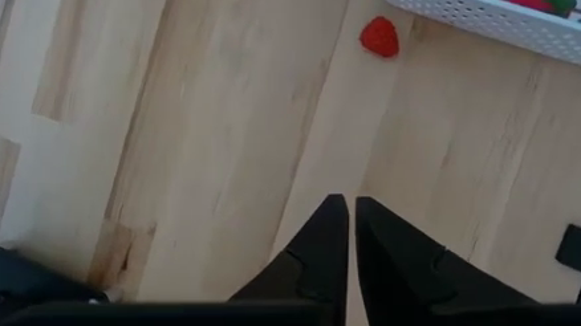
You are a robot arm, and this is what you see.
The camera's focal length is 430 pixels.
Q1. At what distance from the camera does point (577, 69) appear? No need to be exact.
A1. around 26 cm

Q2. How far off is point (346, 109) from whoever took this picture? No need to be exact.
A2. around 30 cm

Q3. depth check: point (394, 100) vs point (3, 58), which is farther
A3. point (3, 58)

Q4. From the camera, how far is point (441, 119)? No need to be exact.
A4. around 28 cm

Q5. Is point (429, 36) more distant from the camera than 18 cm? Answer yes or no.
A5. yes

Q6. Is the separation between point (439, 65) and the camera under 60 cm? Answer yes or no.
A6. yes

